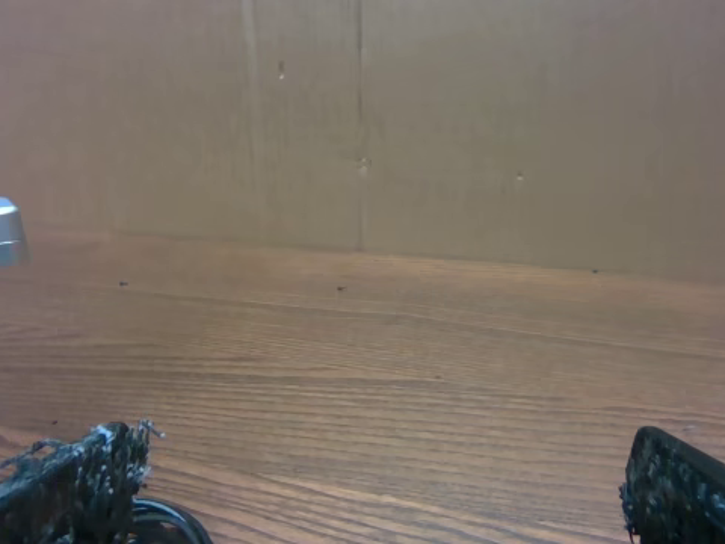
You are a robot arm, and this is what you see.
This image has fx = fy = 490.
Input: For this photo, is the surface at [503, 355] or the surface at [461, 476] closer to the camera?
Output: the surface at [461, 476]
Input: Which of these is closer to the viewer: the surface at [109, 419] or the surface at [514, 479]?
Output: the surface at [514, 479]
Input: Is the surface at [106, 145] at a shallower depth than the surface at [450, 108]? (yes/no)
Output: no
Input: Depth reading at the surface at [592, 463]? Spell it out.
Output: thirty-two centimetres
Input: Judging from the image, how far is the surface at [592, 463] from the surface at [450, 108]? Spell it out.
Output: forty centimetres
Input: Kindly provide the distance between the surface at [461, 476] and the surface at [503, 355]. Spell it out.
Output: fifteen centimetres
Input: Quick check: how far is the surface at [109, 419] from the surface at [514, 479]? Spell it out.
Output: thirty centimetres
